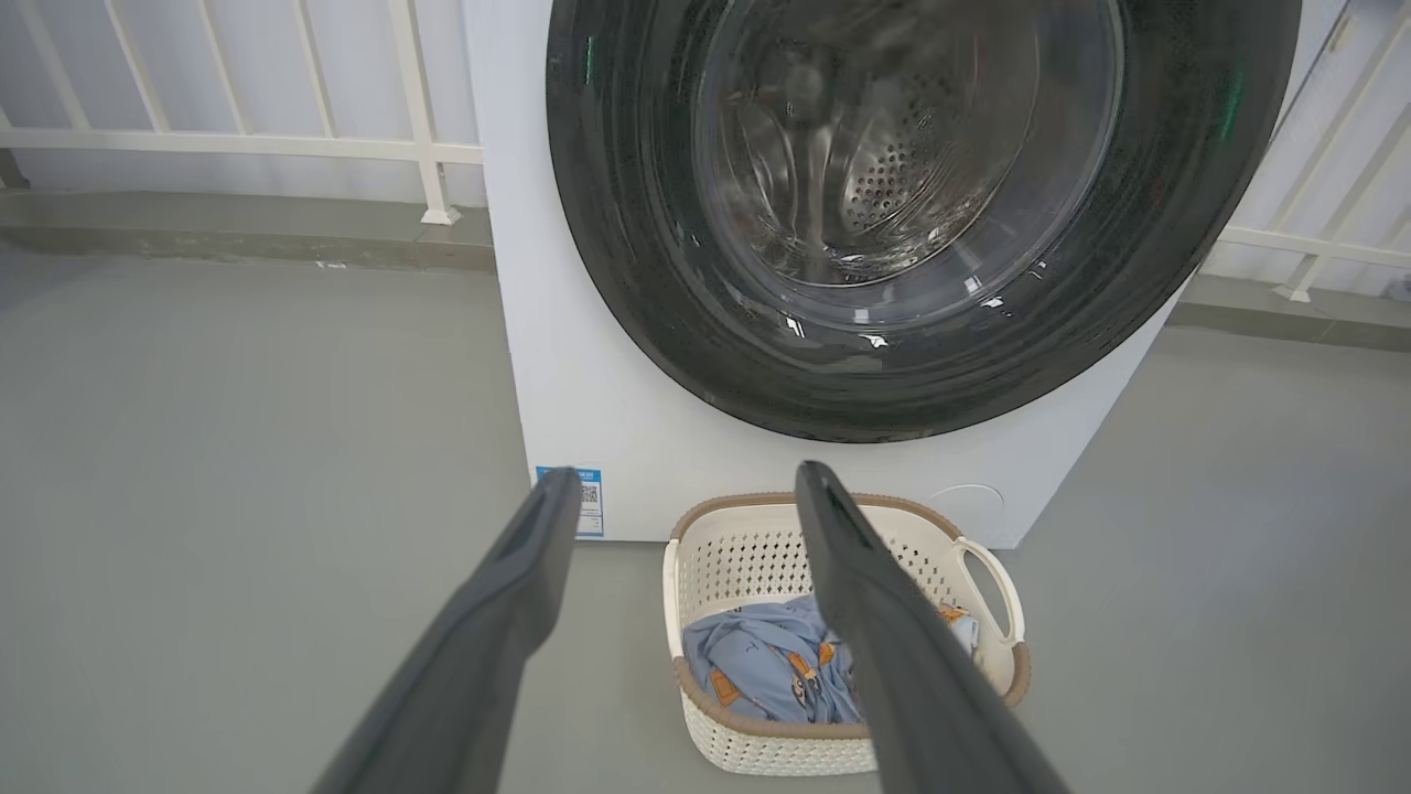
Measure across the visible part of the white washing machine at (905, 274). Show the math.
Actual span ~ 51.4 cm
Edges: (499, 274), (1189, 274)
Span in the image = 1189 - 499 = 690 px
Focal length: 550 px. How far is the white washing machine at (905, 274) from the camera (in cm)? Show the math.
Distance from the camera = focal length * actual span / span in the image = 550 * 51.4 / 690 = 41.0 cm
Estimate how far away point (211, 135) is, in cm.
107.8
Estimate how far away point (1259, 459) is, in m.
0.87
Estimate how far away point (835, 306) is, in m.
0.48
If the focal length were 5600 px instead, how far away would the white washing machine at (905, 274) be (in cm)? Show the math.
Distance from the camera = focal length * actual span / span in the image = 5600 * 51.4 / 690 = 417.2 cm
